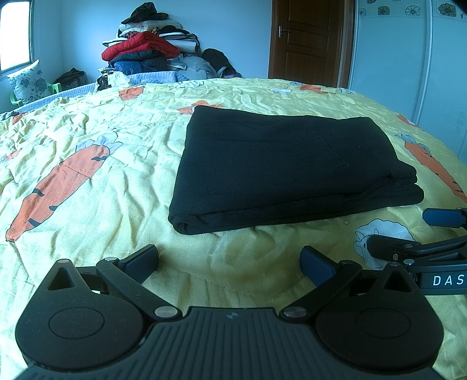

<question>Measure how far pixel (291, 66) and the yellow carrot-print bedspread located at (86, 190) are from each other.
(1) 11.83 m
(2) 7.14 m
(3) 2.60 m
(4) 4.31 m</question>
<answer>3</answer>
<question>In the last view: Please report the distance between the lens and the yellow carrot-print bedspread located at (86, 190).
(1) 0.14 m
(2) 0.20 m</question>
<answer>2</answer>
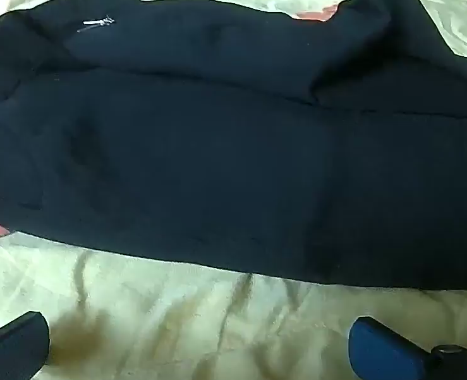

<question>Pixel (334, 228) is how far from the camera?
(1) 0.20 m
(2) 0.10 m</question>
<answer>1</answer>
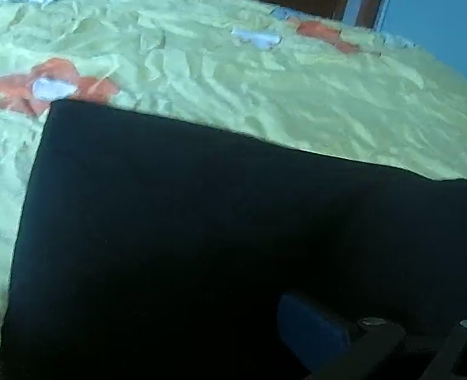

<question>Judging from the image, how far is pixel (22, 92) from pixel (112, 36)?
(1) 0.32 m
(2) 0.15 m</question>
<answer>2</answer>
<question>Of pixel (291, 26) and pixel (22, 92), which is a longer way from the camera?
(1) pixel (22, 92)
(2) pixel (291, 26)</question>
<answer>2</answer>
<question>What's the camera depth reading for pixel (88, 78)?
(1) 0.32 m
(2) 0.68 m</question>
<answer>1</answer>
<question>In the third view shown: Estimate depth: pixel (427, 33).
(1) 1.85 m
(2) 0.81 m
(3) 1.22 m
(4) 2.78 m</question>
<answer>3</answer>
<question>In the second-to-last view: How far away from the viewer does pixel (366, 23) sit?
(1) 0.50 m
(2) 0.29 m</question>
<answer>2</answer>
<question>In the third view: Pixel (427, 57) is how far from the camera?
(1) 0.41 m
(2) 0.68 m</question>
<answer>2</answer>
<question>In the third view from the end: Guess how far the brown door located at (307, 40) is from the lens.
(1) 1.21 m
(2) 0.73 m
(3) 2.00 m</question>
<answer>3</answer>
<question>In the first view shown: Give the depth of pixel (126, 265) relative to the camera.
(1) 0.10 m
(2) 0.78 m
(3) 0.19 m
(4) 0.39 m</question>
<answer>1</answer>
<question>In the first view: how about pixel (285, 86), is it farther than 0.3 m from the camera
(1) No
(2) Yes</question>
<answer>2</answer>
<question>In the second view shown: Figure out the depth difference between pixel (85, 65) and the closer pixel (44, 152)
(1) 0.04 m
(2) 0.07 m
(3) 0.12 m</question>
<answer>2</answer>
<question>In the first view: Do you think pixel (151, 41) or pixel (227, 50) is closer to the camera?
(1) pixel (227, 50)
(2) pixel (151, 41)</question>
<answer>2</answer>
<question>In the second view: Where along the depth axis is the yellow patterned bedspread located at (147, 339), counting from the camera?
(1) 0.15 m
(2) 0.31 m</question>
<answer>1</answer>
